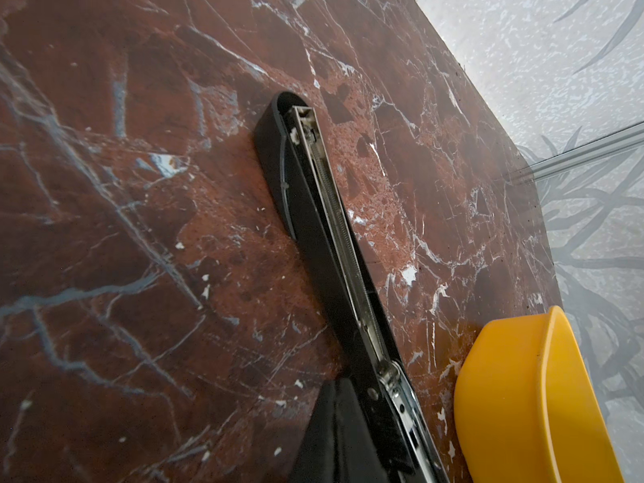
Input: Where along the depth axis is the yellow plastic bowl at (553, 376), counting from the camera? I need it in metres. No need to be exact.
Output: 0.27 meters
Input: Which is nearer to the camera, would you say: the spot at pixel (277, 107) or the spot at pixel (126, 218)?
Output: the spot at pixel (126, 218)
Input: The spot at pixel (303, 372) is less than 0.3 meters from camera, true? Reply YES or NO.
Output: YES
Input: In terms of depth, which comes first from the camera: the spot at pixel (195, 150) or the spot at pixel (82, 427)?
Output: the spot at pixel (82, 427)
